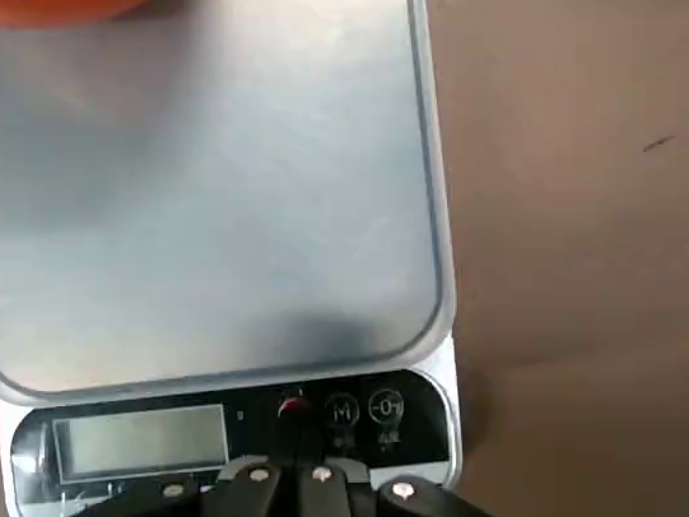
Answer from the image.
what's the gap in depth from pixel <204, 484> to pixel <599, 185> Pixel <599, 185> sits deeper in the scene than pixel <204, 484>, by 3.0 cm.
what's the gap in depth from pixel <322, 238> to pixel <538, 375> Pixel <538, 375> sits deeper in the scene than pixel <322, 238>, by 4.1 cm.
Estimate the distance from the camera to the small red button near <292, 408>. In camera coordinates, the small red button near <292, 408> has a depth of 15.0 cm.
distance from the small red button near <292, 408> to pixel <163, 223>? Measured point to point, the small red button near <292, 408> and pixel <163, 223> are 6.7 cm apart.
What's the distance to pixel <163, 223> from the camera position? Pixel <163, 223> appears at a camera distance of 13.9 cm.
